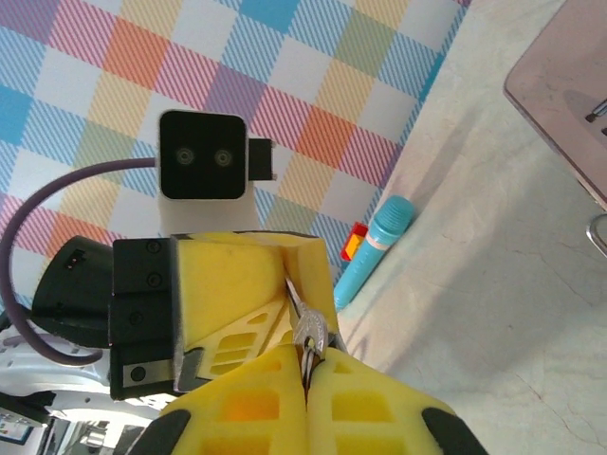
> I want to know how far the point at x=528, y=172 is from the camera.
32.3cm
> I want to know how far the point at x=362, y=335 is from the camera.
51.2cm
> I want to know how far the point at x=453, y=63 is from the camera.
55.2cm
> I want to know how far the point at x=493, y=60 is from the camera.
44.6cm
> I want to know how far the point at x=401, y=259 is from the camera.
48.5cm
